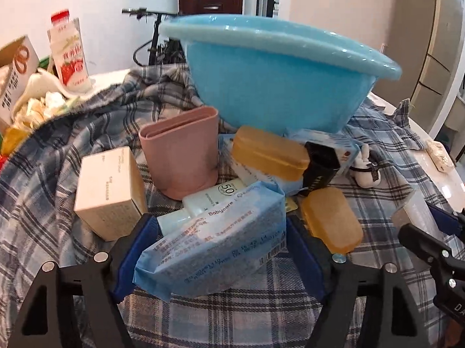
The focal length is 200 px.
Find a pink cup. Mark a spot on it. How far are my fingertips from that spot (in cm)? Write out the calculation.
Where the fingertips would meet: pixel (217, 216), depth: about 13.1 cm
Pink cup: pixel (183, 150), depth: about 14.6 cm
Forward = object depth - fingertip depth = 14.6 - 13.1 = 1.5 cm
Right of the fingertips: about -2.5 cm
Down from the fingertips: about -4.4 cm
Straight-line distance = sqrt(forward^2 + right^2 + down^2) = sqrt(1.5^2 + (-2.5)^2 + (-4.4)^2) = 5.3 cm
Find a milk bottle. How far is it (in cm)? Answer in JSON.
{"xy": [70, 53], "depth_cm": 25.9}
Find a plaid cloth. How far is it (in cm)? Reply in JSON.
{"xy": [252, 311], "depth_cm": 10.6}
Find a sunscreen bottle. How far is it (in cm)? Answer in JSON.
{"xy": [206, 200], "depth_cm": 14.6}
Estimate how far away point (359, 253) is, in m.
0.128
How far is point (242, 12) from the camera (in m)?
2.936
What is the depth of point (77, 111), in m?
0.184
